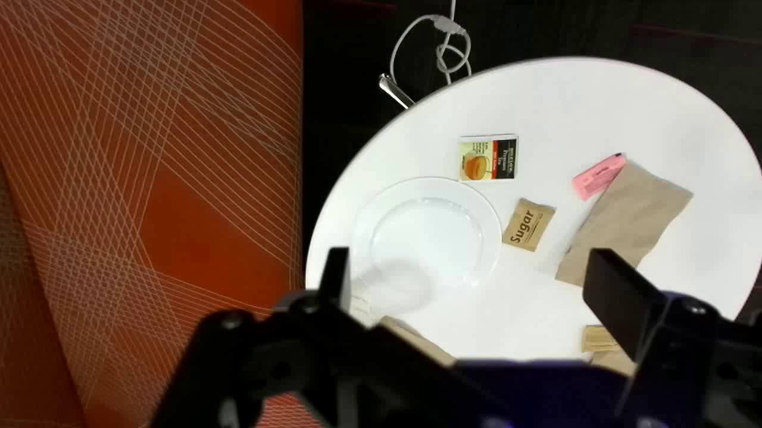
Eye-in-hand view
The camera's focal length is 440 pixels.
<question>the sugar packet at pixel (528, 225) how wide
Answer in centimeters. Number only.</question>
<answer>4.6</answer>
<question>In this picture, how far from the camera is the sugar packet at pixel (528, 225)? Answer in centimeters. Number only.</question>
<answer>53.7</answer>
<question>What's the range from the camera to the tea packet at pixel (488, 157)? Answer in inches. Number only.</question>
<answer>19.5</answer>
